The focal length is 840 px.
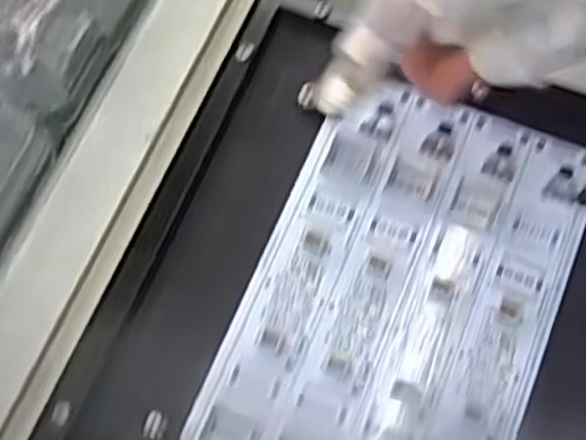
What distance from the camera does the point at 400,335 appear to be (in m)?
0.36

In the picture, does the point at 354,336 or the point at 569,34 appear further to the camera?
the point at 354,336

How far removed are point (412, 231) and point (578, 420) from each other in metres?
0.11

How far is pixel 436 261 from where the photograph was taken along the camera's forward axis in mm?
369

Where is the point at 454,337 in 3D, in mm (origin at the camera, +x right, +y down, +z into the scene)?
(70, 51, 356)

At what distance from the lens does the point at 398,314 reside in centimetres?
36.4

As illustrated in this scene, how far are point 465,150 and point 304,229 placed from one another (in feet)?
0.27

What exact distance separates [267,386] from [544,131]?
0.17m

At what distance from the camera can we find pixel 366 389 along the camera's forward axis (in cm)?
35.2

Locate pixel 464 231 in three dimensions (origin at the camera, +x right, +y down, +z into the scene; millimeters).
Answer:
(77, 5, 371)

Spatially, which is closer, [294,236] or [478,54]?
[478,54]

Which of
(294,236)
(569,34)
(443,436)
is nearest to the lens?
(569,34)

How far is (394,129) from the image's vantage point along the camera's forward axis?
39.0 cm

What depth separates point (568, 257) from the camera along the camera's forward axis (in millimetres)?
363

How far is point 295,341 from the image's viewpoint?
361 millimetres

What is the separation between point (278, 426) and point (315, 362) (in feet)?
0.10

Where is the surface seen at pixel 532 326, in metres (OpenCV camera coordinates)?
(0.104, 0.046, 0.355)

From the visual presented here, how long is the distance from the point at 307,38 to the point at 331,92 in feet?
0.35

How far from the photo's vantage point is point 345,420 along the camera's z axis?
34.8cm

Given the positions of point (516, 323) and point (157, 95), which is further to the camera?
point (157, 95)

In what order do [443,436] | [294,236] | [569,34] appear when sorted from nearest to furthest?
[569,34], [443,436], [294,236]

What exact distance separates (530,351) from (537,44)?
13.2 cm

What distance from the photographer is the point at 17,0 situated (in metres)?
0.38
